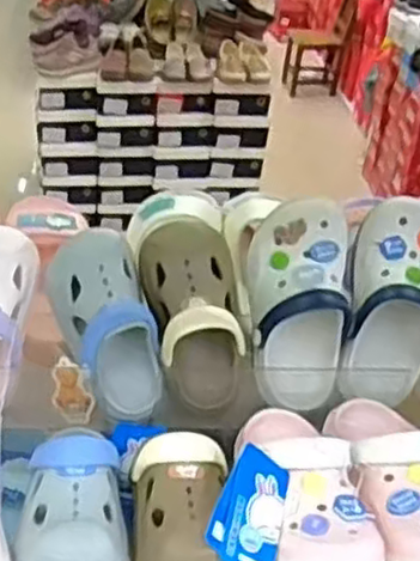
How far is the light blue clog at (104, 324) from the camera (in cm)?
72.7
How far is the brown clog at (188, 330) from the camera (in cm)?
72.9
